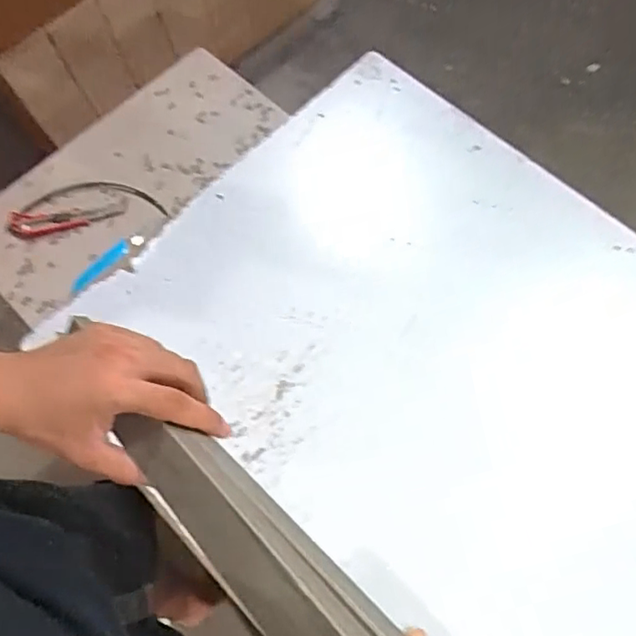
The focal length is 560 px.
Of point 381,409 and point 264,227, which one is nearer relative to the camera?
point 381,409

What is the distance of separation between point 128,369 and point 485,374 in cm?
49.9

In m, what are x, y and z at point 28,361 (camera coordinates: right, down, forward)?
(-0.205, 0.031, 0.390)

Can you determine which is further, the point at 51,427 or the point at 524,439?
the point at 524,439

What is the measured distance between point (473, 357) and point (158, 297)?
1.429ft

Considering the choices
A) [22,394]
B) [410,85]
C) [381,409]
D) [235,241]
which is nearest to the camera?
[22,394]

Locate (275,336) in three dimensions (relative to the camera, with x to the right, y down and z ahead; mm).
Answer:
(-57, 25, 739)

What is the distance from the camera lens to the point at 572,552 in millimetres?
706

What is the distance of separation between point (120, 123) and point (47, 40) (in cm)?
58.4

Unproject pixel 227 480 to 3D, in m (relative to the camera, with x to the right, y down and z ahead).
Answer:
(-0.059, 0.106, 0.362)

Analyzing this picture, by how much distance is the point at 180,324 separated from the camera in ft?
2.449

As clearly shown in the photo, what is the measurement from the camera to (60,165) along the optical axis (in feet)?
3.400

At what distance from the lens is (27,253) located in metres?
0.960

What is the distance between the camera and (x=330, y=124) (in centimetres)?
85.8

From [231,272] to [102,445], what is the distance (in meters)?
0.415

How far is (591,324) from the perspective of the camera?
76.0 centimetres

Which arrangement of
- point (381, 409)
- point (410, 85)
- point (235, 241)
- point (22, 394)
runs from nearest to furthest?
point (22, 394), point (381, 409), point (235, 241), point (410, 85)

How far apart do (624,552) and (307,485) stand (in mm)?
415

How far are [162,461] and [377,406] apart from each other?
36.4 cm

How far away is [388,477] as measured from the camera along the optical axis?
0.689 metres

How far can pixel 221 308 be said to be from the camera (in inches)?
29.87

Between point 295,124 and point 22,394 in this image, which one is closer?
point 22,394

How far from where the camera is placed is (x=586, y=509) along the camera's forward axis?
727 millimetres
